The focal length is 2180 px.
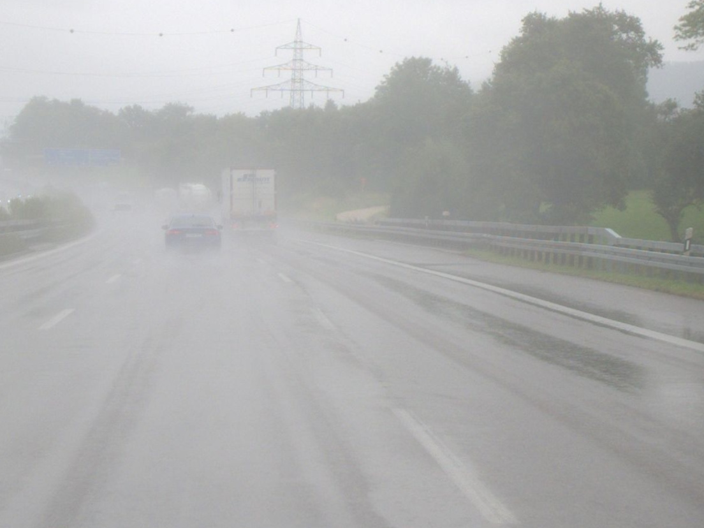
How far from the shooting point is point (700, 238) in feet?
141

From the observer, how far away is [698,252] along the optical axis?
4306 cm

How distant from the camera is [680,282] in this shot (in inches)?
1722

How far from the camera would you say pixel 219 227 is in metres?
66.8

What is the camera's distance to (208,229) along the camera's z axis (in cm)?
6684

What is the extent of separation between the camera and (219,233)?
66.9 meters

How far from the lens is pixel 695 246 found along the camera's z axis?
43.0m
